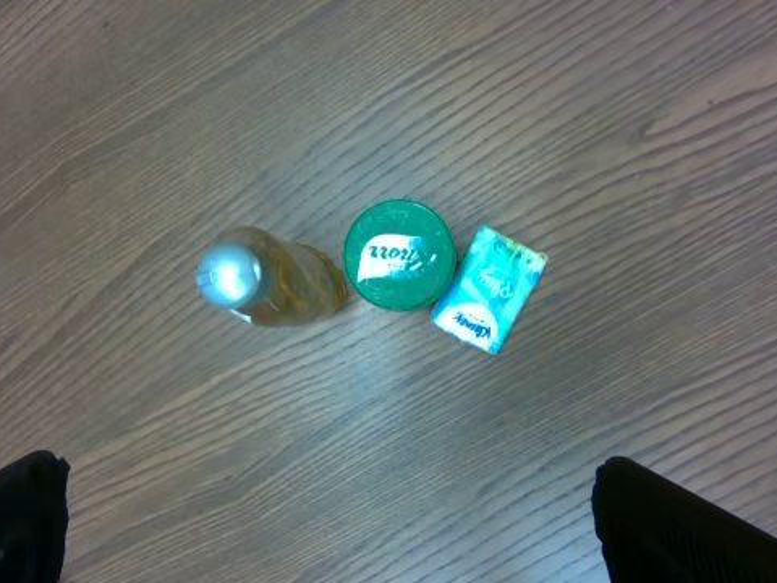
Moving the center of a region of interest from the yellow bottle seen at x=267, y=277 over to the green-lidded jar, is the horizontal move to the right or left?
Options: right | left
right
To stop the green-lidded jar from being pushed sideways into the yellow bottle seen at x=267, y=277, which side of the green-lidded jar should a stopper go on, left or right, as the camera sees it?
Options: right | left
left
